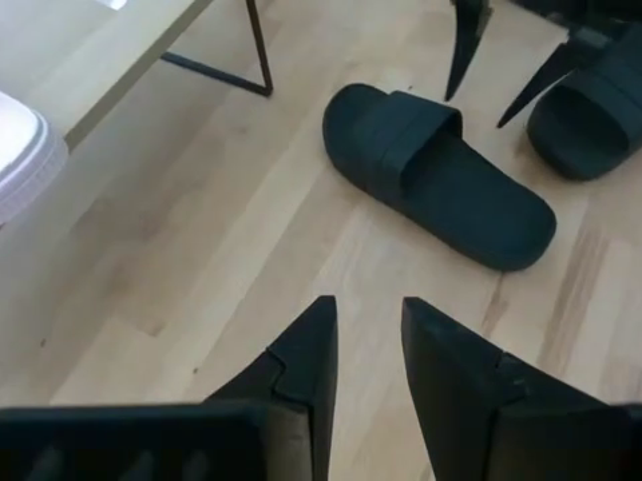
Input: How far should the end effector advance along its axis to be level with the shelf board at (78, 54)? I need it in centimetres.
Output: 23.5 centimetres
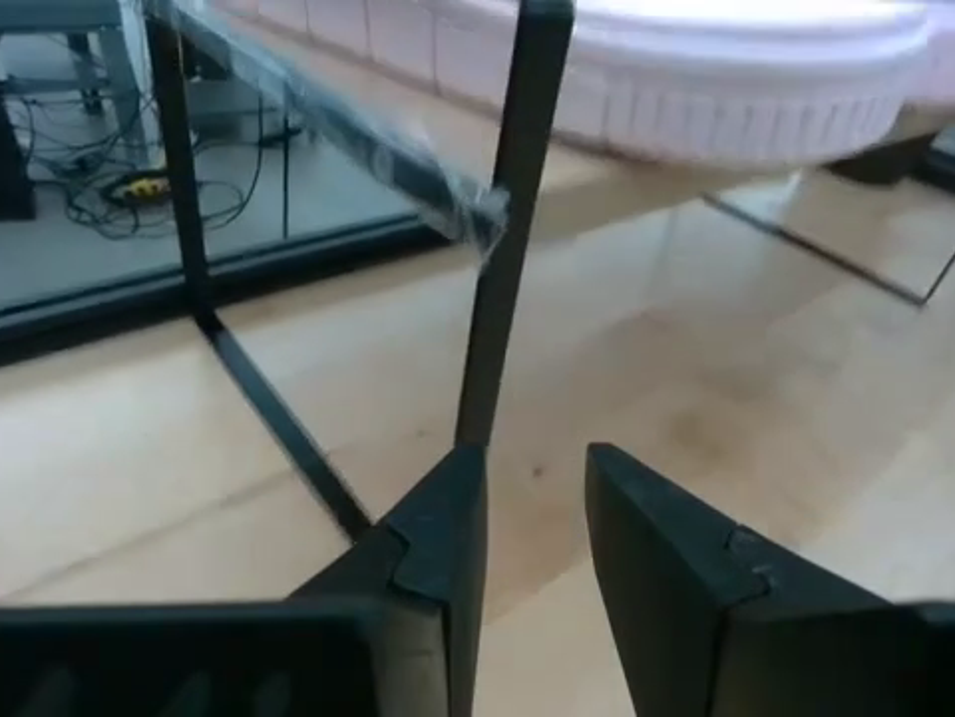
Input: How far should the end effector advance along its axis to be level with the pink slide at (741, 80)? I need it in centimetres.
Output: 3.3 centimetres
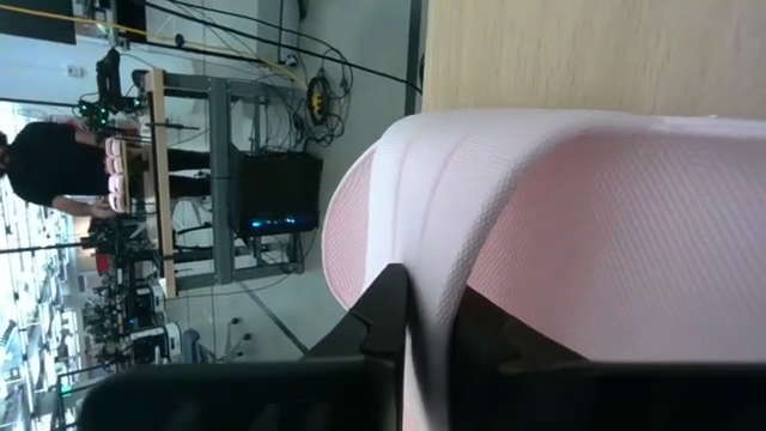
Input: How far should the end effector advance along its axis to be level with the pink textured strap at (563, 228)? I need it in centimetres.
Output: 2.3 centimetres
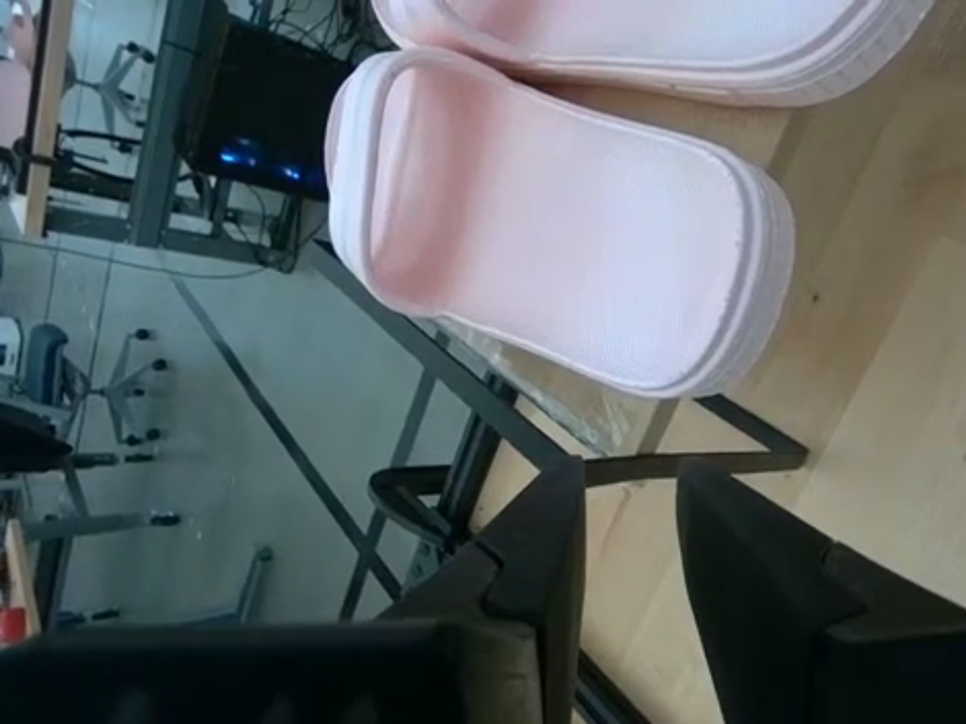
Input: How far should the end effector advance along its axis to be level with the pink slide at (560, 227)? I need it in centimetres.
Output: 12.7 centimetres
